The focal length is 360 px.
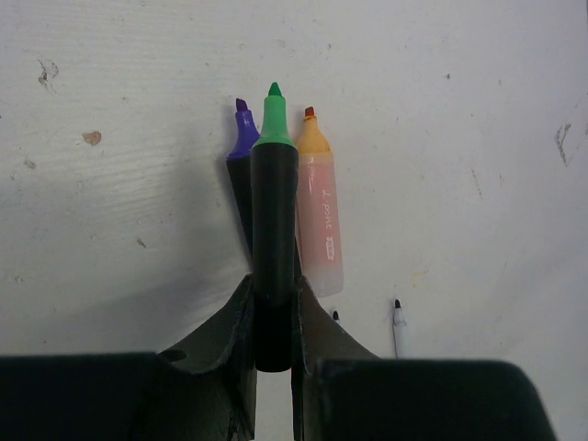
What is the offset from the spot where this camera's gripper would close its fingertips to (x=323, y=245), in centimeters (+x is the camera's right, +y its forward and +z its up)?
(2.1, 4.6, 1.2)

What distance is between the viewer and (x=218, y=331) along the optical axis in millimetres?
90

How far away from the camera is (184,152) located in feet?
0.54

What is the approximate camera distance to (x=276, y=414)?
195mm

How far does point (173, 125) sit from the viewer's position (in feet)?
0.53

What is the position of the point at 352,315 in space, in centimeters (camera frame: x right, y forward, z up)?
(3.3, 22.4, -5.7)

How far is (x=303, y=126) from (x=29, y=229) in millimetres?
133

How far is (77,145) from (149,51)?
0.169 feet

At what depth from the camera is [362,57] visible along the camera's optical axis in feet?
0.73

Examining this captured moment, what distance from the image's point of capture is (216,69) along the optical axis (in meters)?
0.17

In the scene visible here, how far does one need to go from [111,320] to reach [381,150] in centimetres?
18.1

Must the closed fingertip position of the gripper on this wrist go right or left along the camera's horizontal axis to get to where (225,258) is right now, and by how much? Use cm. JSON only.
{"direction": "left", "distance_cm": 2.9}

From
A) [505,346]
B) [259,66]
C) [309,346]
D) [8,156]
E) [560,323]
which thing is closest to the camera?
[309,346]

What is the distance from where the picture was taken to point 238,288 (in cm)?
13.0

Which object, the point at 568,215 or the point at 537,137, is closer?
the point at 537,137

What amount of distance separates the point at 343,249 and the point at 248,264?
0.06 metres

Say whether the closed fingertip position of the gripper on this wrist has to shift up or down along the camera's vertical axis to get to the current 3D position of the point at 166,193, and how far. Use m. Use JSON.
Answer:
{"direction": "up", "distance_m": 0.038}

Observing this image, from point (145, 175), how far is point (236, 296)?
0.242 feet

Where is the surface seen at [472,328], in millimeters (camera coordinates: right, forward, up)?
(144, 297, -88)

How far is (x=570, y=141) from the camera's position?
0.40 metres

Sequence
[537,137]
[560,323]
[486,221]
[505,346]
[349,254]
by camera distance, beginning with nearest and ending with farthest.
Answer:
[349,254], [486,221], [505,346], [537,137], [560,323]

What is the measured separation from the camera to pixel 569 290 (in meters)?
0.40

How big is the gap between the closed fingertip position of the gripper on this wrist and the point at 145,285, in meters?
0.06

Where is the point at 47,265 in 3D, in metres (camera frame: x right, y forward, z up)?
(-0.098, 0.137, -0.016)

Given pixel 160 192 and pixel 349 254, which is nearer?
pixel 160 192

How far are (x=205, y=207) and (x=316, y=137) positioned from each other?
0.227 ft

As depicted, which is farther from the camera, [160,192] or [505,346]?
[505,346]
